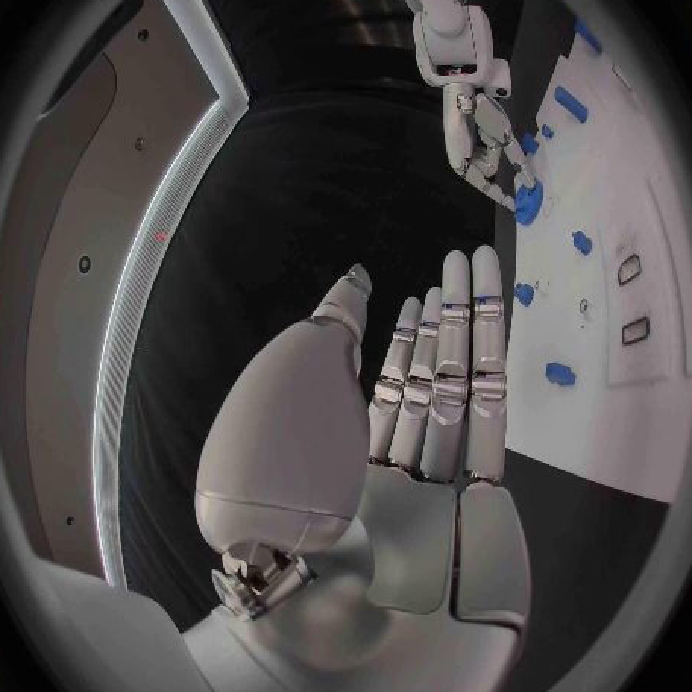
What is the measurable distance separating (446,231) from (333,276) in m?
0.43

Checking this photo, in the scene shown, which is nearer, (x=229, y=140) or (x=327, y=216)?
(x=327, y=216)

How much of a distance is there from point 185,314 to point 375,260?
34.24 inches

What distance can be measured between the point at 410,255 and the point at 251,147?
3.627 feet

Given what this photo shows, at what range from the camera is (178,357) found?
2.487 feet

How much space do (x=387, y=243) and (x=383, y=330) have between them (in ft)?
0.84

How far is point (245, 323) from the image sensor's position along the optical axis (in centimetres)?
71.8

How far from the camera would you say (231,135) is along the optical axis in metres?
1.04

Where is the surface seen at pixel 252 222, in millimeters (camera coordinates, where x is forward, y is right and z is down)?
(811, -421, -446)

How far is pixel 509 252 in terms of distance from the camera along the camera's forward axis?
255 mm

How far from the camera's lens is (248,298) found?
73.7 centimetres

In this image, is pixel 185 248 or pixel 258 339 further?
pixel 185 248

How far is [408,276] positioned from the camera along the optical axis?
64.6 centimetres

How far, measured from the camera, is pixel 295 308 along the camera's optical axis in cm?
69.3

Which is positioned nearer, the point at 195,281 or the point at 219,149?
the point at 195,281

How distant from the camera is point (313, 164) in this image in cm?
81.5

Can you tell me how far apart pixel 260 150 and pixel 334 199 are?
638mm

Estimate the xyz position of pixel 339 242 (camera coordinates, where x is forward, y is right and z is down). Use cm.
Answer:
(71.2, -2.5, -30.2)

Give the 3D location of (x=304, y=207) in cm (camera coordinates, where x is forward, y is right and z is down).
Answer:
(77.2, -17.3, -46.1)

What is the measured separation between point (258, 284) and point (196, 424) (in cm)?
51.7

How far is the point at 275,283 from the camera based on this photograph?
72.7 centimetres
